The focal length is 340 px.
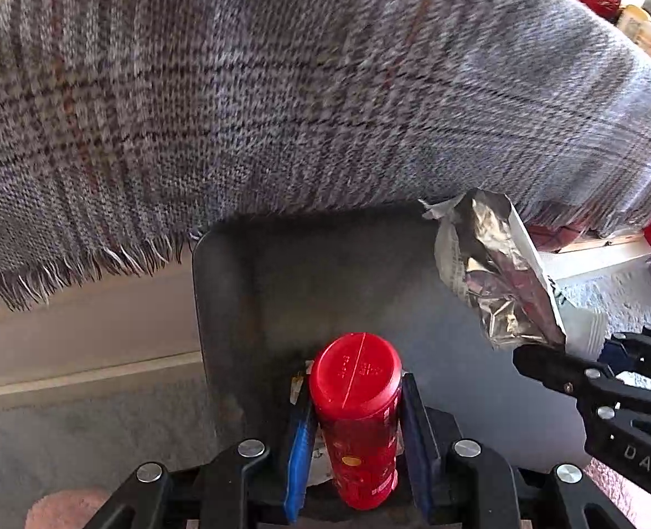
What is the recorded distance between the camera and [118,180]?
12.1cm

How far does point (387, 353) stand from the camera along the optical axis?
10.3cm

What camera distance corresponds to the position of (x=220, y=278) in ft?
0.533

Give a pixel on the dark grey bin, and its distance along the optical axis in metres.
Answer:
(261, 286), 0.163 metres

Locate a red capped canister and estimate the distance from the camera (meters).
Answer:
[360, 419], 0.088 meters

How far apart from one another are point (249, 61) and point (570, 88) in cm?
15.7

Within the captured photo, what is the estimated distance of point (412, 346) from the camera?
0.157 metres

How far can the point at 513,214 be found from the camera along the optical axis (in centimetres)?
12.3

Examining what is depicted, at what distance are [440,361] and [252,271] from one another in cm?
10.2

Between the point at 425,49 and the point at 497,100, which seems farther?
the point at 497,100

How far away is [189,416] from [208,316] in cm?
23.6

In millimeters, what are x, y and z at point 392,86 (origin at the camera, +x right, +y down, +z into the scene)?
(25, -72, 121)

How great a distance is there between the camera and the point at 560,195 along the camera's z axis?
0.221 meters

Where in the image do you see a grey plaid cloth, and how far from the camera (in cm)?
(305, 81), 11.2 cm

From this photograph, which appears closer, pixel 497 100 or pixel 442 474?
pixel 442 474

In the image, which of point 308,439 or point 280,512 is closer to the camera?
point 280,512

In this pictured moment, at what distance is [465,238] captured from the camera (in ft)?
0.481

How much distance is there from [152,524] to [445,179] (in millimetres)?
200

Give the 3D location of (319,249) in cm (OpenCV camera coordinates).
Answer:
(-0.3, -0.8, 17.8)

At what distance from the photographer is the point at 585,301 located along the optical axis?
0.475m
